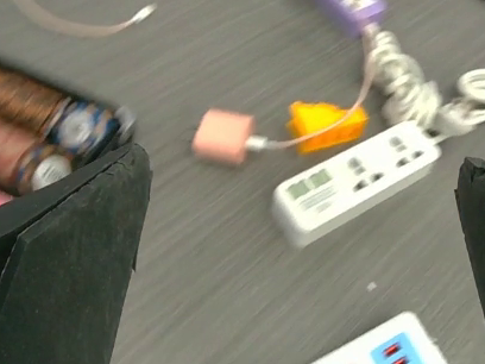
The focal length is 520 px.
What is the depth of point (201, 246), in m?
0.421
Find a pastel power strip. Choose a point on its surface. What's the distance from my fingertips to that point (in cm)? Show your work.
Where the fingertips would meet: pixel (304, 169), depth ≈ 14.9 cm
Pastel power strip: pixel (361, 176), depth ≈ 45.2 cm
Forward = object depth - fingertip depth = 45.2 - 14.9 = 30.3 cm
Right of the fingertips ≈ 4.4 cm
Down from the fingertips ≈ 4.4 cm
Distance = √(forward² + right² + down²) = √(30.3² + 4.4² + 4.4²) = 30.9 cm
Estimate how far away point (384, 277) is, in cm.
43.0
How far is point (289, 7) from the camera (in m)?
0.617
